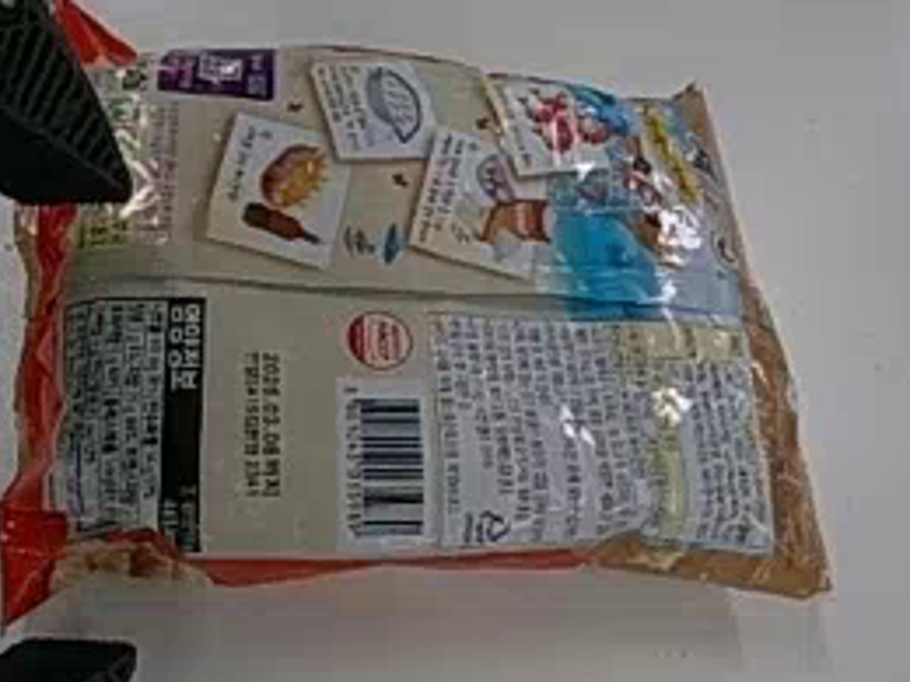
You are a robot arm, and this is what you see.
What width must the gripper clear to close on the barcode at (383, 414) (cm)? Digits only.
1.8
